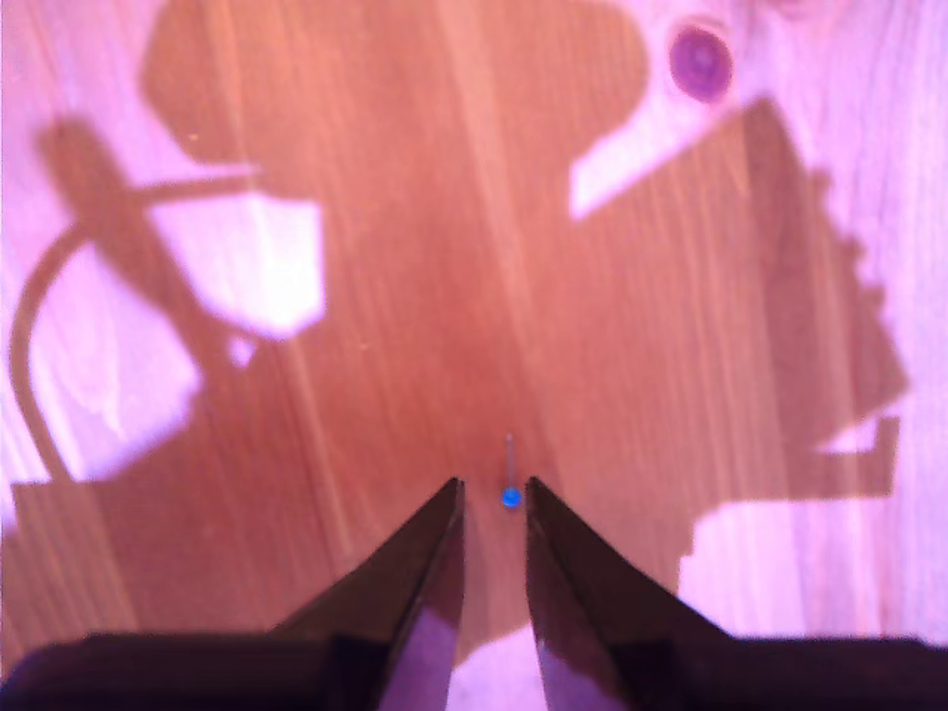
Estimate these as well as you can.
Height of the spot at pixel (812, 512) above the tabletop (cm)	0.0
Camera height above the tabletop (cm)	13.2
